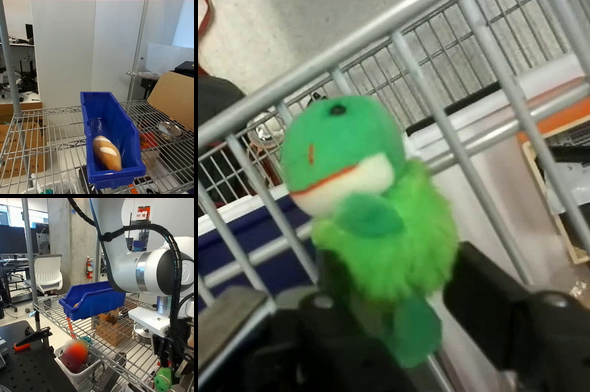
Out of point x=424, y=139 and point x=300, y=47, closest to the camera is point x=424, y=139.
The distance from point x=258, y=133 to point x=296, y=59 is 13.1 cm.
From the viewpoint of this photo, point x=445, y=57 is 78.6 cm away.
